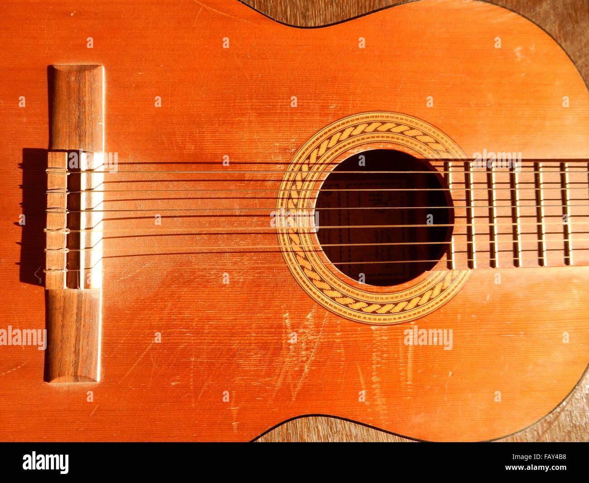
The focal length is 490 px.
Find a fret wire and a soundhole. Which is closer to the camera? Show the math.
Fret wire: pixel (451, 237), depth ≈ 26.3 cm
Soundhole: pixel (382, 212), depth ≈ 32.6 cm
Compare the depths: 26.3 < 32.6
Closer: fret wire
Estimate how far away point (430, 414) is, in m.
0.268
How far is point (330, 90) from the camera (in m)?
0.264
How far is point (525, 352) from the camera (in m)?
0.270
